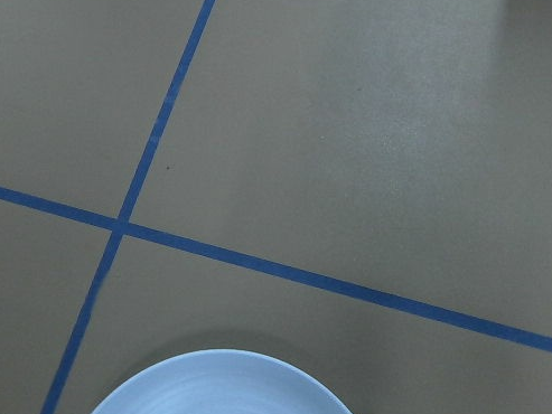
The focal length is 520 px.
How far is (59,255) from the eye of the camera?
41.7 centimetres

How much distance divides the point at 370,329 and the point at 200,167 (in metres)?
0.185

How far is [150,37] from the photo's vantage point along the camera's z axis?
46.4cm

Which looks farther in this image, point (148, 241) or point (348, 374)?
point (148, 241)

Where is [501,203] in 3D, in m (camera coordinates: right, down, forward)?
(0.174, -0.003, 0.398)

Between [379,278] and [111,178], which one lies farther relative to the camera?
[111,178]

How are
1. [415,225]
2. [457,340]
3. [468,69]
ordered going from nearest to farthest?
[457,340], [415,225], [468,69]

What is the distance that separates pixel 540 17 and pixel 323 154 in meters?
0.225

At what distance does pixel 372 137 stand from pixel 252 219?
119 mm

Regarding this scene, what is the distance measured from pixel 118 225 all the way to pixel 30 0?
24.5cm

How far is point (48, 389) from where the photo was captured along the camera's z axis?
1.281ft

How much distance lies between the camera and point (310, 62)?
444mm

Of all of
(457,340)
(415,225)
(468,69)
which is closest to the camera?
(457,340)

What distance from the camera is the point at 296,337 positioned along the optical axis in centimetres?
38.6

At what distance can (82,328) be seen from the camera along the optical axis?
0.400 metres

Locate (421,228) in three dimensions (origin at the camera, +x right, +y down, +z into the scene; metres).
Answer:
(0.112, 0.017, 0.398)

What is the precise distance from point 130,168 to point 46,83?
11.8cm

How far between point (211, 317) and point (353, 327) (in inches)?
4.19

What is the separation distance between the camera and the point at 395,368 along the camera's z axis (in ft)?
1.228

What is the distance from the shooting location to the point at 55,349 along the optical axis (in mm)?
398

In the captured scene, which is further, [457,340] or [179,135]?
[179,135]

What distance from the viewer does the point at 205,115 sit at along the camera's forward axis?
1.441 feet

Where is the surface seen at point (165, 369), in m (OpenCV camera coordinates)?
(-0.077, 0.113, 0.366)
